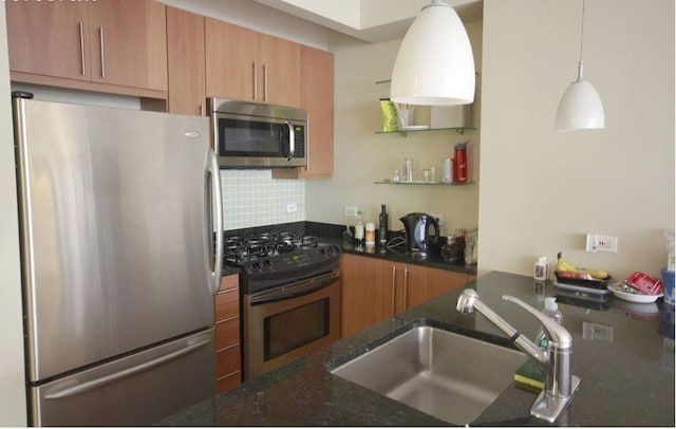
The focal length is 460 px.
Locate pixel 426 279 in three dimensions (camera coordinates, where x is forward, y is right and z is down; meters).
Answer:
(2.75, 0.52, 0.39)

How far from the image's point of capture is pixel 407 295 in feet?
9.30

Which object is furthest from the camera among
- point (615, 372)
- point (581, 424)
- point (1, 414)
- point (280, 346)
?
point (280, 346)

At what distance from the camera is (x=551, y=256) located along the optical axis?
7.85ft

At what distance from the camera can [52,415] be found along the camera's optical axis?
5.91ft

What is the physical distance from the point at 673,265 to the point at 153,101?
8.87ft

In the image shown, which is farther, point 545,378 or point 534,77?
point 534,77

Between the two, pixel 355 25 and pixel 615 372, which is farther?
pixel 355 25

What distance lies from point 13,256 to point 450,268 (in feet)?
6.80

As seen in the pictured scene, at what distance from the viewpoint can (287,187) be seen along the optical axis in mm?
3729

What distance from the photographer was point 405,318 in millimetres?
1720

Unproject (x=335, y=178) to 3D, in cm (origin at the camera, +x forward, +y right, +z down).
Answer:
(371, -2, -29)

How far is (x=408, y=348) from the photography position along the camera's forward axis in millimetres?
1682

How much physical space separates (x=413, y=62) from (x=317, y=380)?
843 millimetres

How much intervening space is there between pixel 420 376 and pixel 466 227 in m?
1.56

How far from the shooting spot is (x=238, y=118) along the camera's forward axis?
2814 mm

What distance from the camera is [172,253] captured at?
2.10m

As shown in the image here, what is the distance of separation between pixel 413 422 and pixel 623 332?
3.43 feet

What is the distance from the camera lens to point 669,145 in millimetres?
2020

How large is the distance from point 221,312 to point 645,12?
2491 mm

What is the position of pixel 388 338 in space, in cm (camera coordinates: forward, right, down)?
(158, 17, 42)

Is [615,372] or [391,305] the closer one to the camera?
[615,372]

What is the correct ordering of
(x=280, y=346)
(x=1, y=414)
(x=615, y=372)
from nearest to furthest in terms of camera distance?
(x=615, y=372) → (x=1, y=414) → (x=280, y=346)
